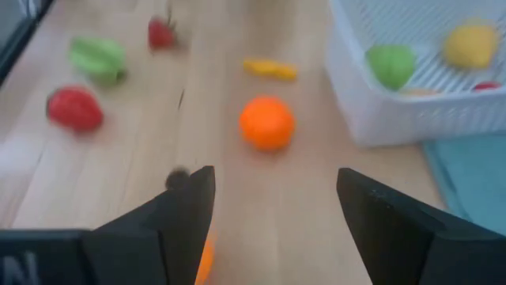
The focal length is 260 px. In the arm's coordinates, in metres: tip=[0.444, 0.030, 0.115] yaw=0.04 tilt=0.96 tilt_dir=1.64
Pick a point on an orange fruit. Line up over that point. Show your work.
Orange fruit: pixel (266, 119)
Spot straight below the gripper: (273, 247)
Error right in the image ~ -0.002 m
Error up in the image ~ 0.100 m
Image right, in the arm's axes = (cos(yaw), sin(yaw)) = (cos(0.04), sin(0.04)) = (0.999, 0.040)
Image up, in the arm's axes = (-sin(yaw), cos(yaw)) = (-0.040, 0.999)
Move = error right * image right + error up * image up = -0.002 * (0.999, 0.040) + 0.100 * (-0.040, 0.999) = (-0.006, 0.100) m
New position = tip + move = (0.444, 0.030) + (-0.006, 0.100) = (0.438, 0.130) m
Length of the move = sqrt((-0.006)**2 + 0.100**2) = 0.100 m
Lined up to begin with (within 0.02 m)? 0.100 >= 0.02, so no
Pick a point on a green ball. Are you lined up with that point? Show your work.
Green ball: pixel (390, 58)
Spot straight below the gripper: (273, 247)
Error right in the image ~ 0.126 m
Error up in the image ~ 0.167 m
Image right, in the arm's axes = (cos(yaw), sin(yaw)) = (cos(0.04), sin(0.04)) = (0.999, 0.040)
Image up, in the arm's axes = (-sin(yaw), cos(yaw)) = (-0.040, 0.999)
Move = error right * image right + error up * image up = 0.126 * (0.999, 0.040) + 0.167 * (-0.040, 0.999) = (0.119, 0.172) m
New position = tip + move = (0.444, 0.030) + (0.119, 0.172) = (0.563, 0.202) m
Length of the move = sqrt(0.119**2 + 0.172**2) = 0.209 m
Lined up (within 0.02 m)? 0.209 >= 0.02, so no
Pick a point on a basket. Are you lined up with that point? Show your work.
Basket: pixel (390, 119)
Spot straight below the gripper: (273, 247)
Error right in the image ~ 0.096 m
Error up in the image ~ 0.082 m
Image right, in the arm's axes = (cos(yaw), sin(yaw)) = (cos(0.04), sin(0.04)) = (0.999, 0.040)
Image up, in the arm's axes = (-sin(yaw), cos(yaw)) = (-0.040, 0.999)
Move = error right * image right + error up * image up = 0.096 * (0.999, 0.040) + 0.082 * (-0.040, 0.999) = (0.093, 0.086) m
New position = tip + move = (0.444, 0.030) + (0.093, 0.086) = (0.537, 0.116) m
Length of the move = sqrt(0.093**2 + 0.086**2) = 0.127 m
Lined up (within 0.02 m)? 0.127 >= 0.02, so no
